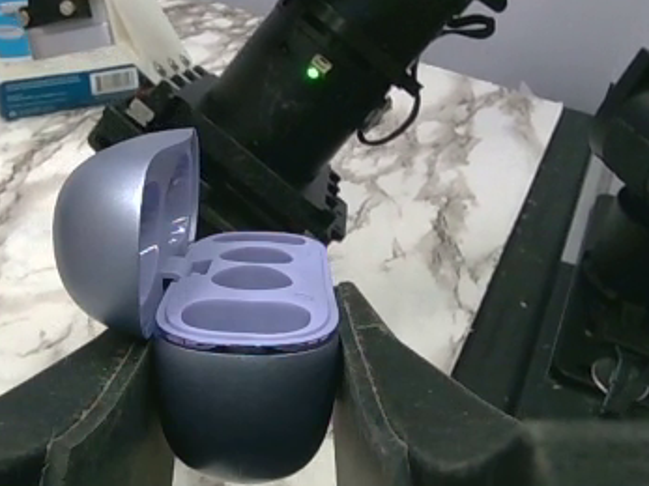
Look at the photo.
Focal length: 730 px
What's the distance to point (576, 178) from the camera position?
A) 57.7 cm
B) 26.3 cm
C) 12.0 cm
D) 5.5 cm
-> A
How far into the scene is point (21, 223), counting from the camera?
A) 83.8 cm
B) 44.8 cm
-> B
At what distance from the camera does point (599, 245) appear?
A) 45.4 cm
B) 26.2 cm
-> A
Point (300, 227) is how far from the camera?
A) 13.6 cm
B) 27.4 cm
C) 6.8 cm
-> B
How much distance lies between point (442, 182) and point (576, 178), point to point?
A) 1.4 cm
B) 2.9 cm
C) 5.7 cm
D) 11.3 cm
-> D
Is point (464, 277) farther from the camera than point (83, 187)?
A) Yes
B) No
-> A
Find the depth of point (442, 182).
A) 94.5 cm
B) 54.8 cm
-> B
